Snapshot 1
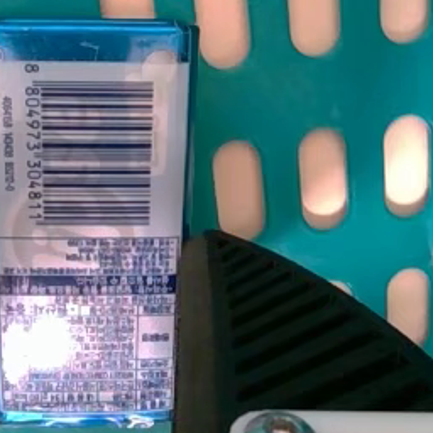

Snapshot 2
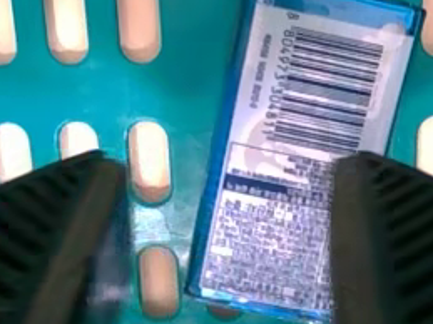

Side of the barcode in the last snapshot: right.
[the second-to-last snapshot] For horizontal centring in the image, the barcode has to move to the right.
